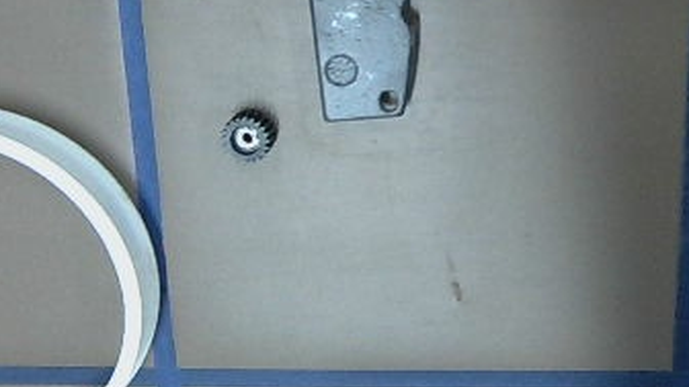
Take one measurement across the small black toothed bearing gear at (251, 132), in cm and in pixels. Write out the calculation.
Real size ≈ 2.3 cm
Edge pixels: (233, 152), (269, 115)
Size in pixels = √((269 - 233)² + (152 - 115)²) = 52 px
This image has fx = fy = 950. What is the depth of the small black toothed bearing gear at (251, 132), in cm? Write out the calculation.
Distance = focal length × real size / size in pixels = 950 × 2.3 / 52 = 42.0 cm
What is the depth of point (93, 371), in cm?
45.2
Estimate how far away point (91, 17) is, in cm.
40.9
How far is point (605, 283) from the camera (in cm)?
42.6
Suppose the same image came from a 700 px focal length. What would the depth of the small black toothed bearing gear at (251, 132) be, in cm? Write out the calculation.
Distance = focal length × real size / size in pixels = 700 × 2.3 / 52 = 31.0 cm
